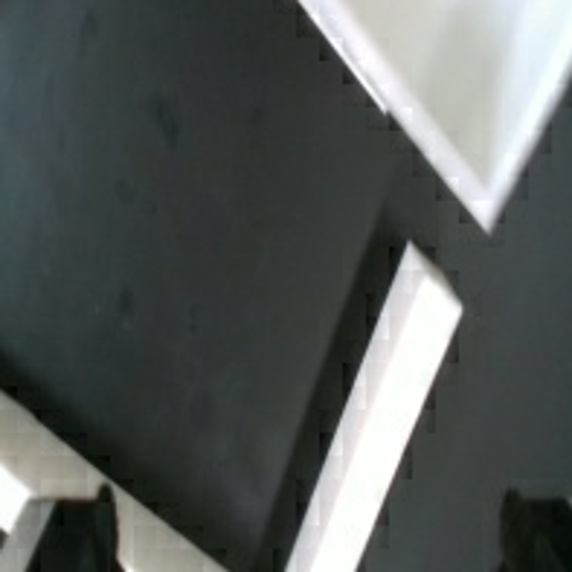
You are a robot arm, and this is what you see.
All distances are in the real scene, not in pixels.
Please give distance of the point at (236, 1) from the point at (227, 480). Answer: Approx. 5.8 inches
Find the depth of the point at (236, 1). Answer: Approx. 8.6 inches
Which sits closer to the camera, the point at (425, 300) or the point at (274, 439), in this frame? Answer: The point at (425, 300)
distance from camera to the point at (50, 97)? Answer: Approx. 8.8 inches
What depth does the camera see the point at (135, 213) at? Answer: Approx. 9.3 inches
